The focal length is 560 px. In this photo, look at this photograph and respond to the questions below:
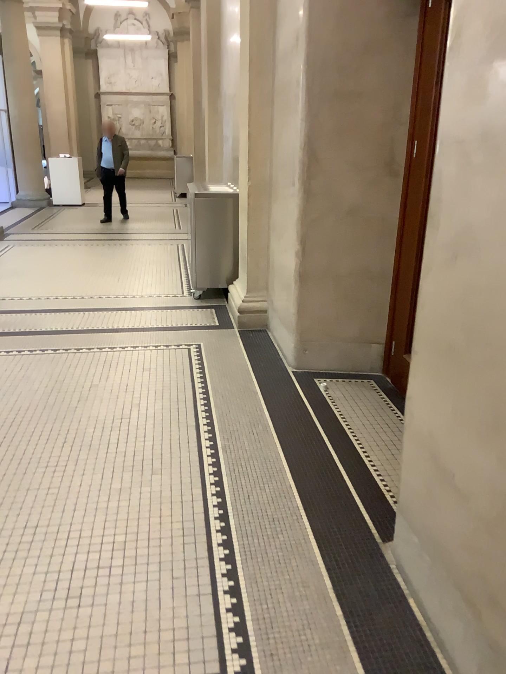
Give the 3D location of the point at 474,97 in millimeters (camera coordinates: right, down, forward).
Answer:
(557, -601, 1416)

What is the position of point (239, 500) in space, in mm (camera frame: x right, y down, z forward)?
(-62, 719, 2436)

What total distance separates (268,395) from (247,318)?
4.50 feet

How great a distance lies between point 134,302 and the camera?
4.93 metres

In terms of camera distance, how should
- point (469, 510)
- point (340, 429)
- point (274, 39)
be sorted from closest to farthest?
point (469, 510)
point (340, 429)
point (274, 39)

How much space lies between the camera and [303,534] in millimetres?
2234

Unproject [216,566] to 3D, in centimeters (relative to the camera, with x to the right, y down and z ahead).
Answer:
(-14, 85, 206)

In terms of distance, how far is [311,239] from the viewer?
3486mm

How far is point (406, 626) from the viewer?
71.4 inches

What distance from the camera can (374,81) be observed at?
318 cm

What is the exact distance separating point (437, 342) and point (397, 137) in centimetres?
200

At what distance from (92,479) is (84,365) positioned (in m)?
1.39

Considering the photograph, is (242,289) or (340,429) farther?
(242,289)

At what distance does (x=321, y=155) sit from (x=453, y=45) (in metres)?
1.84

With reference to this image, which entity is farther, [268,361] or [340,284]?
[268,361]

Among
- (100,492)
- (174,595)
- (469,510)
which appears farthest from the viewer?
(100,492)

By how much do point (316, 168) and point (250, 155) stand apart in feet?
4.21

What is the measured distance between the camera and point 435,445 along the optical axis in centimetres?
172

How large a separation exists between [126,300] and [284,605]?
11.6 feet

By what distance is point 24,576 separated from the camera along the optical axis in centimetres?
200

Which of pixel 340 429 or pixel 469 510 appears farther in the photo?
pixel 340 429

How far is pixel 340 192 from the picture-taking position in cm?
339

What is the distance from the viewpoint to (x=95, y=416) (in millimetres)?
3117
